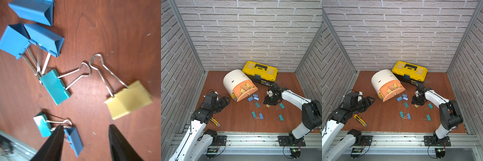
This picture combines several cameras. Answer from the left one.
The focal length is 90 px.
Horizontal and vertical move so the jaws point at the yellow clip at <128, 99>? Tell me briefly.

Just 2.0 inches to the right and 0.7 inches up.

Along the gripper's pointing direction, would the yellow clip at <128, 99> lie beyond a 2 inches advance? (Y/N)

N

